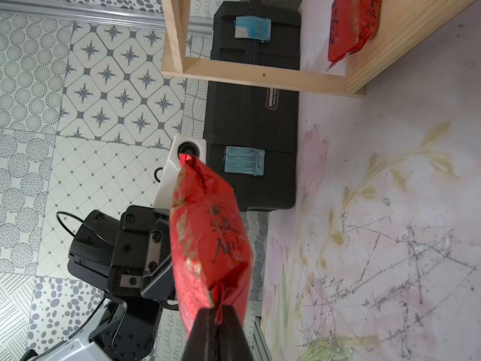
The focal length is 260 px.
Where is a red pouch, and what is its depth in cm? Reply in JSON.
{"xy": [355, 7], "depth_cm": 24.6}
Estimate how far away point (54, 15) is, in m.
0.721
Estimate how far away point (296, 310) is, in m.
0.434
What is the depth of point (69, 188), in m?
0.704
